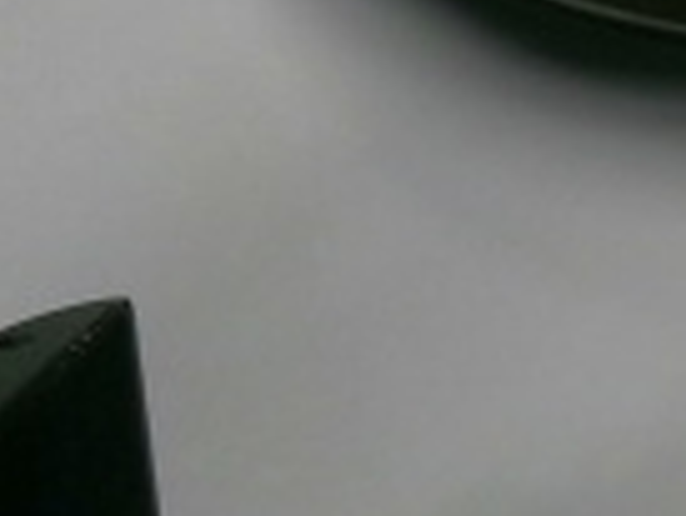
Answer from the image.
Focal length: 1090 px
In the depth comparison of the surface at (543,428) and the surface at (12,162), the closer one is the surface at (543,428).
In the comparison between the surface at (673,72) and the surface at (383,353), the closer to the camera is the surface at (383,353).
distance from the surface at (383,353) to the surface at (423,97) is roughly 5.0 centimeters
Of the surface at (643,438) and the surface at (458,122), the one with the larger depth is the surface at (458,122).
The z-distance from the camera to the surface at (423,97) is 18.5 centimeters.
